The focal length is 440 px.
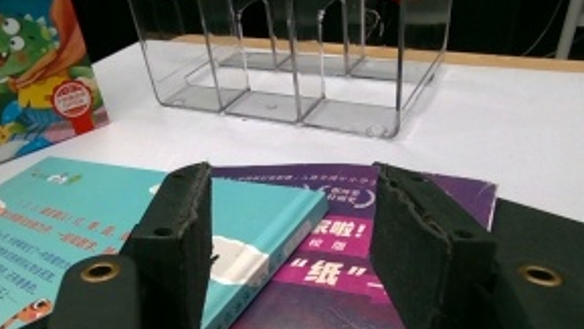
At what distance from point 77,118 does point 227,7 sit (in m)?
0.169

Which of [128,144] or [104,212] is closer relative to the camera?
[104,212]

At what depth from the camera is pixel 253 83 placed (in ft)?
1.464

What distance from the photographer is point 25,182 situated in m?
0.296

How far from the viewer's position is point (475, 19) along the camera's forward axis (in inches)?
61.86

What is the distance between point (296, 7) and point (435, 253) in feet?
0.967

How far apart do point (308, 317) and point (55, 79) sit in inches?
12.98

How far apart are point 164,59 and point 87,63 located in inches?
2.68

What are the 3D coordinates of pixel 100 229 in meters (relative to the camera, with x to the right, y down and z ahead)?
(-0.104, 0.035, 0.229)

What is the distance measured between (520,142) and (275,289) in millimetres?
226

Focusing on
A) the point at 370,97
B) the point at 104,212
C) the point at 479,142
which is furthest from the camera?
the point at 370,97

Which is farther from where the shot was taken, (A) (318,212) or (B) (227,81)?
(B) (227,81)

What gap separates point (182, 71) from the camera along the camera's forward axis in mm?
424

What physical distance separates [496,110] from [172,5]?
11.39 inches

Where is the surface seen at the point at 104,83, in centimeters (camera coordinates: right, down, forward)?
(-21.9, -9.4, 50.0)

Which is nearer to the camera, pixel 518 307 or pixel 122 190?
pixel 518 307

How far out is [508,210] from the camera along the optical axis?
19.9 cm

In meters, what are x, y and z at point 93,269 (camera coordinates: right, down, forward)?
(-0.032, 0.017, 0.068)

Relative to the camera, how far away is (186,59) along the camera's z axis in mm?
421

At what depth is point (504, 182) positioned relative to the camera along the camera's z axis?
10.91 inches

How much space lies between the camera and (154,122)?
40.1 centimetres

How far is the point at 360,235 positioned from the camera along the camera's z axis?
18.5 cm

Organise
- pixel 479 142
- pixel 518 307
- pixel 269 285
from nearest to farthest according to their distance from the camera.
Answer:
pixel 518 307 < pixel 269 285 < pixel 479 142
